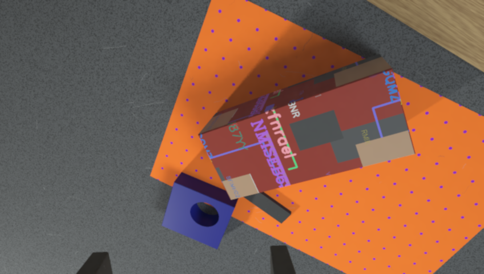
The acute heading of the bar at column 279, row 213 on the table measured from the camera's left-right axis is 34 deg.
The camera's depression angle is 62 deg.
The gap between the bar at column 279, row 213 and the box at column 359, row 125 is 1.7cm.
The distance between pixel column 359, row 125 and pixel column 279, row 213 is 16.4cm.
